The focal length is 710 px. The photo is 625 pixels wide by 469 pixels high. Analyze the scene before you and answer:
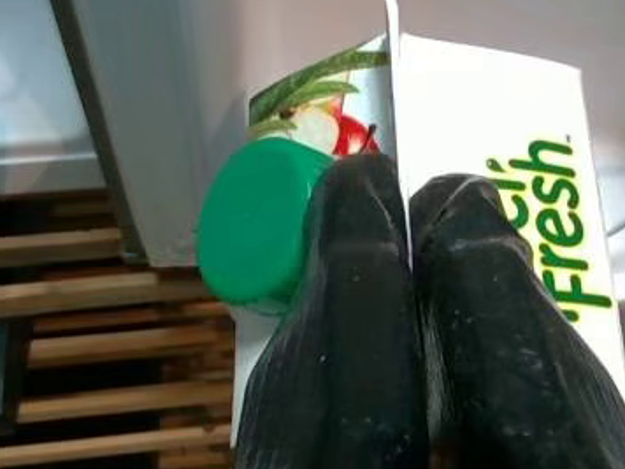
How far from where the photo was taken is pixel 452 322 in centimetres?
6.8

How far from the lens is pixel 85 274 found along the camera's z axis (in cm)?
31.3

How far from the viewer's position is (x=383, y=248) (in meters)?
0.074

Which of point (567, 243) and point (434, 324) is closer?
point (434, 324)

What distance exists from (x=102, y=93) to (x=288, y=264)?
0.139m

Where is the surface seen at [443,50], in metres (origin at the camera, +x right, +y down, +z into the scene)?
(0.023, -0.033, 0.124)

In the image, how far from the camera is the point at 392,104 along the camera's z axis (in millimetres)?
119

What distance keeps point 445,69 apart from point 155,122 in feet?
0.402

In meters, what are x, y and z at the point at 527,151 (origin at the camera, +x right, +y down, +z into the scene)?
(0.039, -0.015, 0.126)

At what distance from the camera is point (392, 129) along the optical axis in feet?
0.390

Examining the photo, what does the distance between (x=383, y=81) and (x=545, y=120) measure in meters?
0.032

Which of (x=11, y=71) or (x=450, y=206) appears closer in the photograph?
(x=450, y=206)

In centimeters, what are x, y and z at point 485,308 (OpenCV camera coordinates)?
(1.6, 0.7, 6.7)

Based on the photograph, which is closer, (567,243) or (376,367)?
(376,367)

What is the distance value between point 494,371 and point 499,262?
0.046ft

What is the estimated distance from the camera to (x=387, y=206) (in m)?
0.089

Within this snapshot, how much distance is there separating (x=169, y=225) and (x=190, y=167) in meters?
0.038

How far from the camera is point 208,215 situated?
0.119 metres

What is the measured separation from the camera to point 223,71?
0.670 ft

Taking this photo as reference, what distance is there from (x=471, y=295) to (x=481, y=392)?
0.010 meters

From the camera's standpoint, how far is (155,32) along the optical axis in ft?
0.632

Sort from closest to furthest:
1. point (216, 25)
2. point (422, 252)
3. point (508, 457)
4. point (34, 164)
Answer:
point (508, 457)
point (422, 252)
point (216, 25)
point (34, 164)

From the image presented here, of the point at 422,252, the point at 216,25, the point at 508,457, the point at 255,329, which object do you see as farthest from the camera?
the point at 216,25
